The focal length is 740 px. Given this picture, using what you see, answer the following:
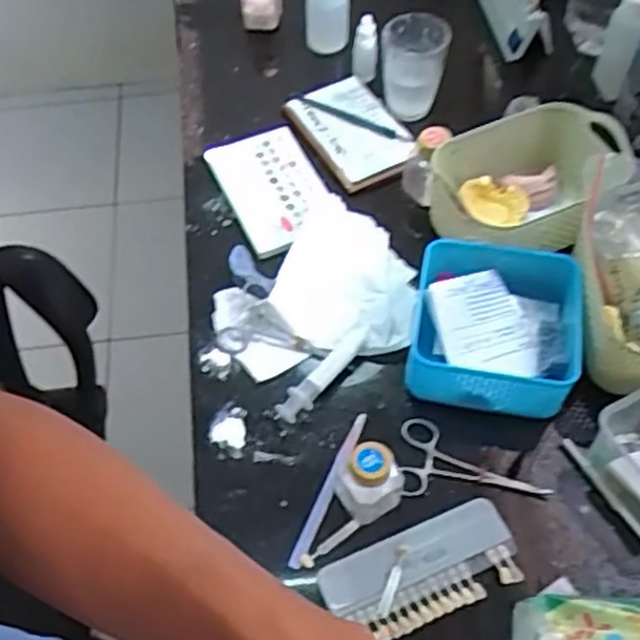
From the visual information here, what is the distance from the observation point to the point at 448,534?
566 millimetres

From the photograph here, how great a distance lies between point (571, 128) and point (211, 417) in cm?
44.1

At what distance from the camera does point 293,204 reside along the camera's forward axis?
75.7 cm

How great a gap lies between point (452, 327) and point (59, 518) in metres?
0.398

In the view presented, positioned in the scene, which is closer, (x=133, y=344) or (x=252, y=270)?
(x=252, y=270)

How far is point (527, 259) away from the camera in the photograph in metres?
0.653

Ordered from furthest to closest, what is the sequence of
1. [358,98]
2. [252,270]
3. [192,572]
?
[358,98] → [252,270] → [192,572]

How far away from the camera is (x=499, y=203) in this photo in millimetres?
732

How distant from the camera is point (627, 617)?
487mm

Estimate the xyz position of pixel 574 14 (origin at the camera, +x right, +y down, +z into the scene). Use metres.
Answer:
(0.308, -0.371, 0.924)

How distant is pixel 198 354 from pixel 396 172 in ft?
0.926

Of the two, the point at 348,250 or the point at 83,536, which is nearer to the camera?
the point at 83,536

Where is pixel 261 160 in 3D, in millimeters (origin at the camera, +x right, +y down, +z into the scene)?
(-64, -172, 801)

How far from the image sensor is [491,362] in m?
0.632

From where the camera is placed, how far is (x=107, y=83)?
2.036 meters

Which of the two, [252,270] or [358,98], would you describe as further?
[358,98]

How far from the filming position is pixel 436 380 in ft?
1.988

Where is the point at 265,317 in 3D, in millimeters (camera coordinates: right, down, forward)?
(-51, -2, 680)

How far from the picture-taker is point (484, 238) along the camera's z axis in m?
0.649

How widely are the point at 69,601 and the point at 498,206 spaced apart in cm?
55.3

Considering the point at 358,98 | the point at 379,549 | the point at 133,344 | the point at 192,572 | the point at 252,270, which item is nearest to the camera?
the point at 192,572

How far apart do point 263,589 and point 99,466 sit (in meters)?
0.094

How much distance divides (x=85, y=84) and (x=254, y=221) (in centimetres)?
152.1
